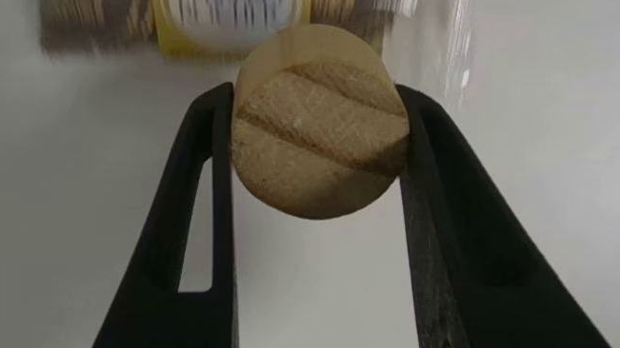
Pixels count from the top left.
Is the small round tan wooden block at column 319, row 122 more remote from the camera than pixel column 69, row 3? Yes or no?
No
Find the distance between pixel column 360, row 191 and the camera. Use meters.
0.116
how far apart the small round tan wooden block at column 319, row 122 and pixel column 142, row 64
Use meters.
0.104
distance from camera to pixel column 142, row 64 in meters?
0.193
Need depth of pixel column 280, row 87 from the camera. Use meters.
0.107
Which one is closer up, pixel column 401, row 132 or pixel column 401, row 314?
pixel column 401, row 132
